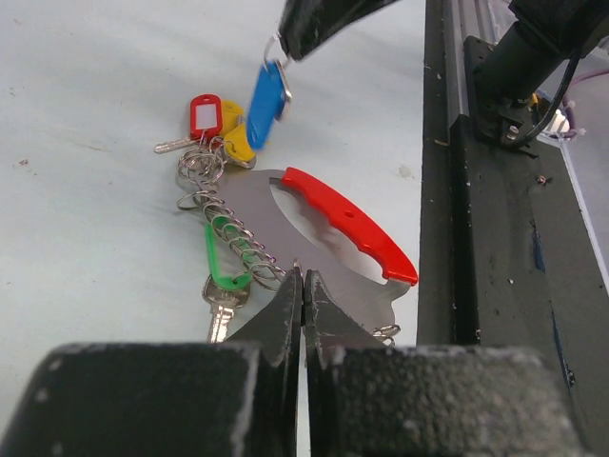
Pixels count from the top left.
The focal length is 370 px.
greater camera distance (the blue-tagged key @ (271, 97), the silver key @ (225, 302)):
the silver key
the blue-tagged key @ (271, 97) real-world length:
0.043 metres
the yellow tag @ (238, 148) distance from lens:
0.247 metres
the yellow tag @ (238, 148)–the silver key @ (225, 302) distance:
0.105 metres
